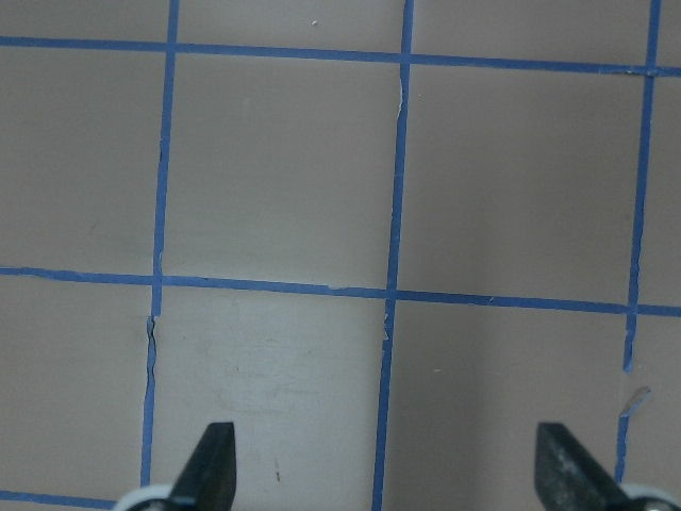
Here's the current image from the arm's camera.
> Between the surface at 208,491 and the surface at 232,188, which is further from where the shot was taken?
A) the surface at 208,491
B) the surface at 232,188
B
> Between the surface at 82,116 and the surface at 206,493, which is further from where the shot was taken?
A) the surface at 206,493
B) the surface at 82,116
B
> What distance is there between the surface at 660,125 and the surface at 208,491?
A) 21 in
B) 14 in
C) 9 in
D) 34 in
A
